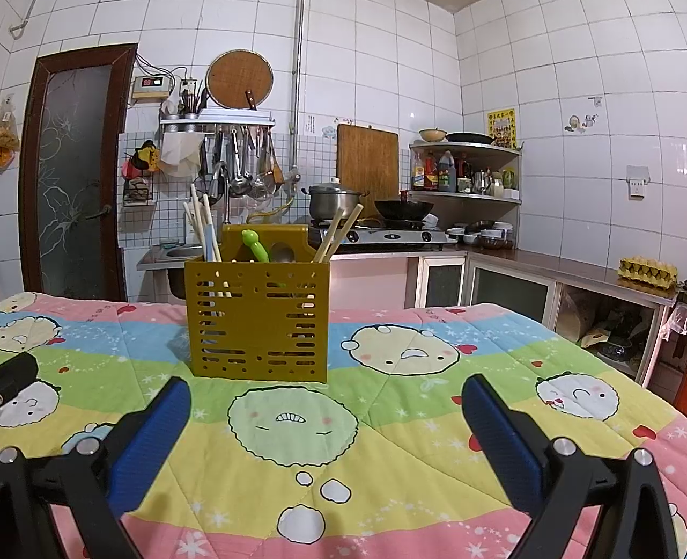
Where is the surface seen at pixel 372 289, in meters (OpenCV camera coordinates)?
(0.132, 0.044, 1.506)

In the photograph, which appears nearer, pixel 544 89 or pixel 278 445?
pixel 278 445

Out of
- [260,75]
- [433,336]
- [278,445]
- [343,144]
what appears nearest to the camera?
[278,445]

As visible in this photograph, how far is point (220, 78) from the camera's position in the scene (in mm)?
1430

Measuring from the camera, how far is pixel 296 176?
165.3 cm

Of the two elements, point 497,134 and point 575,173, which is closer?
point 575,173

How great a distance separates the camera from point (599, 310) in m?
1.267

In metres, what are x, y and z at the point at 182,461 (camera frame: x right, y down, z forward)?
(-0.120, 0.138, 0.200)

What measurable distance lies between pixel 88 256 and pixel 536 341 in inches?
73.62

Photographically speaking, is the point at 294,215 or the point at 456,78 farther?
the point at 456,78

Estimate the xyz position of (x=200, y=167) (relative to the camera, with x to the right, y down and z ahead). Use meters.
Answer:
(-0.684, -0.545, 1.428)

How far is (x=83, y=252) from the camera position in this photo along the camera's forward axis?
4.365 ft

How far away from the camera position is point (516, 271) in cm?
138.3

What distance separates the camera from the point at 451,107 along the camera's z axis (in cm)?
217.8

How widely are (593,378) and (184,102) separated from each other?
1.817m

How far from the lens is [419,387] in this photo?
1.066ft

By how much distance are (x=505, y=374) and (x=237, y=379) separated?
11.94 inches

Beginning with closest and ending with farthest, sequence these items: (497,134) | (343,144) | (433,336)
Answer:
(433,336) < (343,144) < (497,134)

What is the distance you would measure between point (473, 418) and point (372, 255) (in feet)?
4.238

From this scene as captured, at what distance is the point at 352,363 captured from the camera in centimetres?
38.6

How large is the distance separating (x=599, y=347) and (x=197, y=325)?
1.431 m

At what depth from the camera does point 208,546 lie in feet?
0.434

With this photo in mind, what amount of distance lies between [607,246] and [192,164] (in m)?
2.211
